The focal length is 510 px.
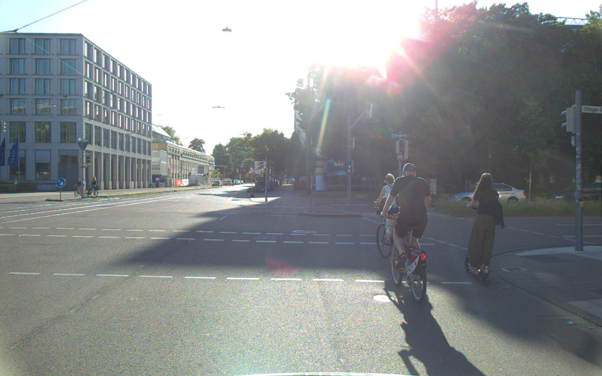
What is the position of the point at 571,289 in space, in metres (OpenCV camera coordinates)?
(3.96, 1.48, 7.54)

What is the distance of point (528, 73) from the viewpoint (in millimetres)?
40060

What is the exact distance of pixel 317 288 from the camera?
765cm

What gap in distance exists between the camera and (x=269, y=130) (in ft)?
246

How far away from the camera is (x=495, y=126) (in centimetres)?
4057

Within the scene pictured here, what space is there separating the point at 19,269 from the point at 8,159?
3163 inches

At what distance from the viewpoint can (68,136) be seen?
77858mm

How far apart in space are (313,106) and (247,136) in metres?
32.3

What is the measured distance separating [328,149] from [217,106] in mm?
15566

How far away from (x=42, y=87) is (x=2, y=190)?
21.2 meters

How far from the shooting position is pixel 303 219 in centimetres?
1959

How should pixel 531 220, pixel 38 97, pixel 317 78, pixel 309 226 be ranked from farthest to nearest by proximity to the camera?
pixel 38 97
pixel 317 78
pixel 531 220
pixel 309 226

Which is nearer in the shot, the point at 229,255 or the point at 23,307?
the point at 23,307

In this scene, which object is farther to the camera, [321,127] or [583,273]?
[321,127]

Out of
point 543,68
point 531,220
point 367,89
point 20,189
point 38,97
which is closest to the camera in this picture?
point 531,220

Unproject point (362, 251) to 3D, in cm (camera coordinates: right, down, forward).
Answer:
(130, 144, 1155)

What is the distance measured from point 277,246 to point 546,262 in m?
5.84

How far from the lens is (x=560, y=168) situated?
226ft

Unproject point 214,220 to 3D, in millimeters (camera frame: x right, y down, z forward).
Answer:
(-3332, 1241, 18503)

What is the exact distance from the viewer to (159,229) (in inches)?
597

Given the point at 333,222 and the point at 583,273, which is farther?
the point at 333,222

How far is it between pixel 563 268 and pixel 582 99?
4.43 meters

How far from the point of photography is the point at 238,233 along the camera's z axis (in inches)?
581
